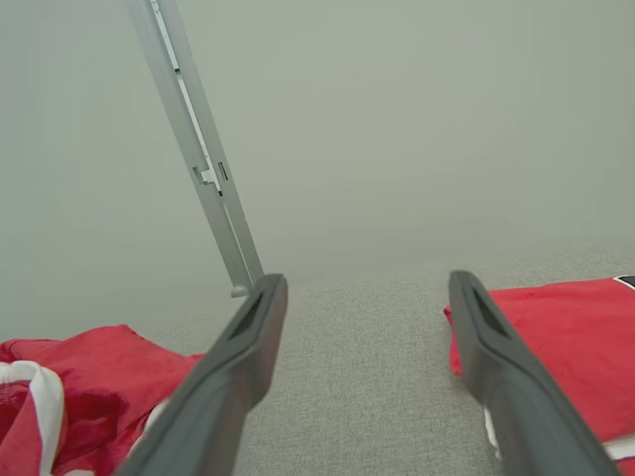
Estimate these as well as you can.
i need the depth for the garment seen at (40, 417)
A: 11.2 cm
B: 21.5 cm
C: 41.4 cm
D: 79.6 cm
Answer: B: 21.5 cm
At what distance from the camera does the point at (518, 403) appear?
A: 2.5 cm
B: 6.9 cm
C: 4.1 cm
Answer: B: 6.9 cm
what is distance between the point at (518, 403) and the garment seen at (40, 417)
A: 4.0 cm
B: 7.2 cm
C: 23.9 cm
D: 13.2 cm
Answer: C: 23.9 cm
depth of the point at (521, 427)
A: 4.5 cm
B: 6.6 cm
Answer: B: 6.6 cm
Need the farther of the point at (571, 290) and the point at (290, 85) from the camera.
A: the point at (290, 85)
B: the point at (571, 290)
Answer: A: the point at (290, 85)
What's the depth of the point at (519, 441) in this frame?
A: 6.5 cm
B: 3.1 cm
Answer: A: 6.5 cm
